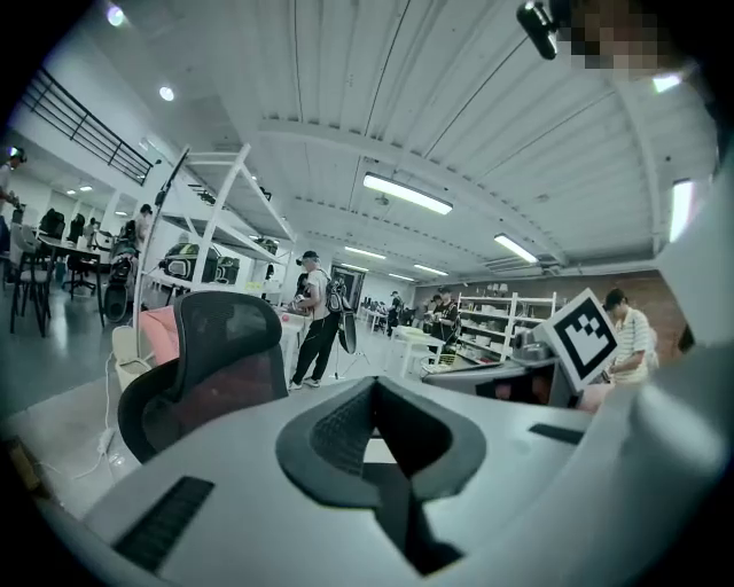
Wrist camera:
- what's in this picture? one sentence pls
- A fisheye view of a busy workshop-style room with people standing at tables, white shelving, a black mesh chair nearby and a black-and-white square marker on the right, with part of the gripper in the foreground.
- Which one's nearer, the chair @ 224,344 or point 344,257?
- the chair @ 224,344
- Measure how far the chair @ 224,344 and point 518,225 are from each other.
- 329 centimetres
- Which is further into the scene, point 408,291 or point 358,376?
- point 408,291
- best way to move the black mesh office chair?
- Hold the backrest frame and push gently.
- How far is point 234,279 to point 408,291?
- 457 centimetres
